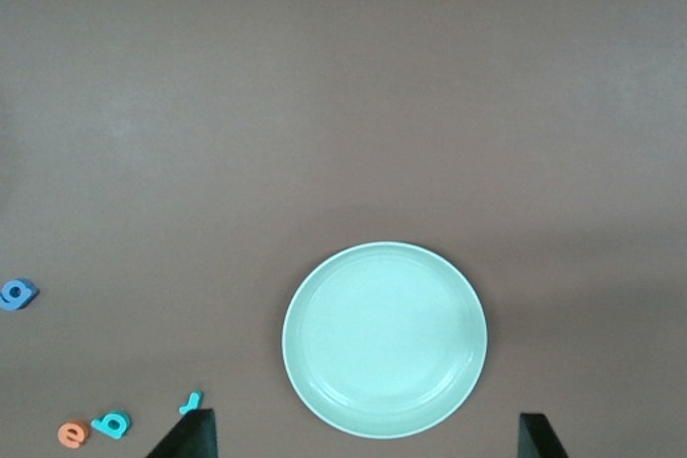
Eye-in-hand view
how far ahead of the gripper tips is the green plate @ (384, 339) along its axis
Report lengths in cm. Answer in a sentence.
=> The gripper's remaining advance to be level with the green plate @ (384, 339) is 34.7 centimetres.
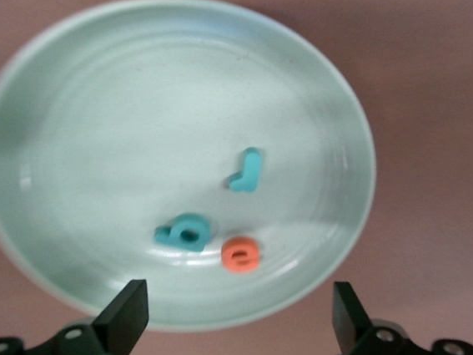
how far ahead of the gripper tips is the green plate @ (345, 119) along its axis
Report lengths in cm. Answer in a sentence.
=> The gripper's remaining advance to be level with the green plate @ (345, 119) is 1.2 centimetres.
